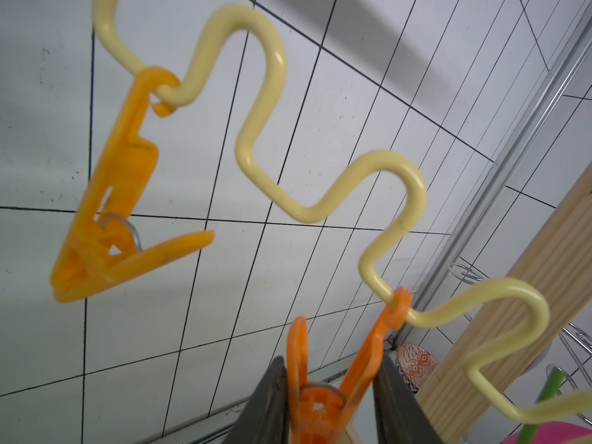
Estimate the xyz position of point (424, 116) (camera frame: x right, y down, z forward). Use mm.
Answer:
(162, -124, 295)

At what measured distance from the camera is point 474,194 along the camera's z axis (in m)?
0.459

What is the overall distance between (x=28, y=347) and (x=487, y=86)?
552 millimetres

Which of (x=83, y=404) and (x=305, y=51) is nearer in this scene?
(x=305, y=51)

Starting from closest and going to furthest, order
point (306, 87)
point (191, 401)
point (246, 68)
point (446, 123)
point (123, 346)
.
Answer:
point (246, 68) → point (306, 87) → point (123, 346) → point (446, 123) → point (191, 401)

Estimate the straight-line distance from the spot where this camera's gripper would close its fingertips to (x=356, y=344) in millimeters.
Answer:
500

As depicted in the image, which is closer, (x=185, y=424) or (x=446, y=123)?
(x=446, y=123)

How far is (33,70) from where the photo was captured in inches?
5.86

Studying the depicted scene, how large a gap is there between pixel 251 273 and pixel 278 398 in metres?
0.220

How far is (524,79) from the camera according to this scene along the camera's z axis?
0.352m

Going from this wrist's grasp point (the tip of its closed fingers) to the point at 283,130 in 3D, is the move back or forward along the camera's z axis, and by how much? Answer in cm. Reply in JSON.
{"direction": "forward", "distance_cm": 12.9}

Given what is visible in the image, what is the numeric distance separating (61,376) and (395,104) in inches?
15.65

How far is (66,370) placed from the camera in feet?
0.790

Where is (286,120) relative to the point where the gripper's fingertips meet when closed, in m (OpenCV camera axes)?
(-0.018, -0.133, 0.126)

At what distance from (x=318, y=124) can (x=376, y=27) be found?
0.092 meters

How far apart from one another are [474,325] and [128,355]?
0.327 metres

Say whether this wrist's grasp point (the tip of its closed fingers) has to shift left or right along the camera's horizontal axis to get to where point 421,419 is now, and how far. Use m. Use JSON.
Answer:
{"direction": "right", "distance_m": 0.020}

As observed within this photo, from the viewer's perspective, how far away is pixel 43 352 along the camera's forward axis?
22.3 cm

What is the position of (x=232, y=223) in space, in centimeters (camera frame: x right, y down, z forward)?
(-5.8, 0.1, 24.7)

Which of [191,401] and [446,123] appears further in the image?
[191,401]

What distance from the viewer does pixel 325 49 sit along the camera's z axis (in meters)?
0.207

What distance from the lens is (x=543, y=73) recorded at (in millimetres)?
366

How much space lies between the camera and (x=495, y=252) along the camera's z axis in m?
0.458

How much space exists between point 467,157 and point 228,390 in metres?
0.504

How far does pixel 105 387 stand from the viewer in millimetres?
270

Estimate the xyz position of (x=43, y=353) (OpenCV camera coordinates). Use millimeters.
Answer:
(-198, 97, 223)

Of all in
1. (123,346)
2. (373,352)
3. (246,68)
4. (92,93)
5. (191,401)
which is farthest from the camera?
(191,401)
